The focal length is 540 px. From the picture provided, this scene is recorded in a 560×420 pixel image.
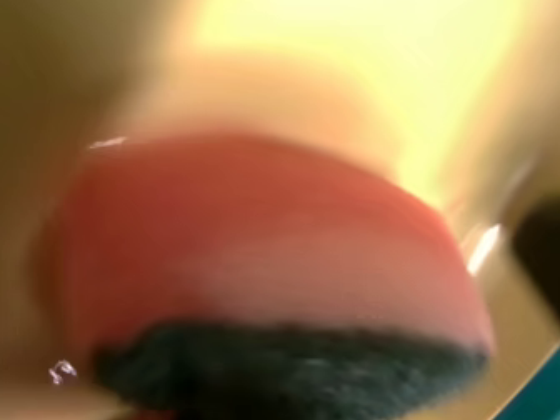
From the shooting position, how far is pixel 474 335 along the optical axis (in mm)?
108

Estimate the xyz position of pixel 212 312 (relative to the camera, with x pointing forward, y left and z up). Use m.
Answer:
(0.082, 0.010, -0.016)

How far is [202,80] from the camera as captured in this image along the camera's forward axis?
0.077 metres

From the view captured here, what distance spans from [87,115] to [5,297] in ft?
0.106

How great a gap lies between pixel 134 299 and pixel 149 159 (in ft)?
0.071

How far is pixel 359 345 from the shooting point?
0.303 ft

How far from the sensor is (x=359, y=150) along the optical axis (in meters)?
0.098

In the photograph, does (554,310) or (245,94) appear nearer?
(245,94)

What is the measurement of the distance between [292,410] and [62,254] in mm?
45

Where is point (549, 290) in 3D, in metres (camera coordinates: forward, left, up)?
(0.108, -0.051, -0.016)

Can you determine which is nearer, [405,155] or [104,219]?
[104,219]

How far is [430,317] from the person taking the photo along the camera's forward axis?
0.102m

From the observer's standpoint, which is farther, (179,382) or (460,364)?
(460,364)

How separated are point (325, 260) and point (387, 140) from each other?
2.5cm

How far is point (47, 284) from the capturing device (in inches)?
3.22

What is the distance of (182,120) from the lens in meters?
0.079

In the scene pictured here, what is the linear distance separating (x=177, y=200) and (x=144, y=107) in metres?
0.015

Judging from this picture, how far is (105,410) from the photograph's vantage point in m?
0.102

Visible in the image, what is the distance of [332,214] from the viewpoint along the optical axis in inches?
3.63

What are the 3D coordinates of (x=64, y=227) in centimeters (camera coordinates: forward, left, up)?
(8.0, 3.3, -0.3)

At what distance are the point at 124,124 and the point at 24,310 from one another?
0.114ft
